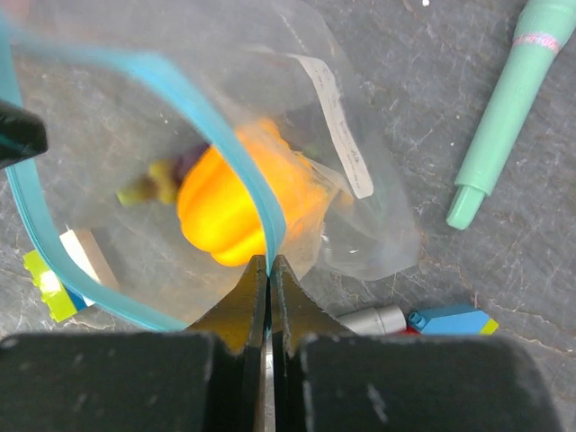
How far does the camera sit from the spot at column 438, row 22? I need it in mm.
368 mm

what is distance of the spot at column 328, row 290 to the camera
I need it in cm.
35.7 cm

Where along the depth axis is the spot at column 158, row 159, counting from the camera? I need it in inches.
13.9 in

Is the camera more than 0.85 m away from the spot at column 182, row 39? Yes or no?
No

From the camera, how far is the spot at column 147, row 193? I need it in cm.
35.2 cm

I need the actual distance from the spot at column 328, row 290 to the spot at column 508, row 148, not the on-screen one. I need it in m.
0.199 m

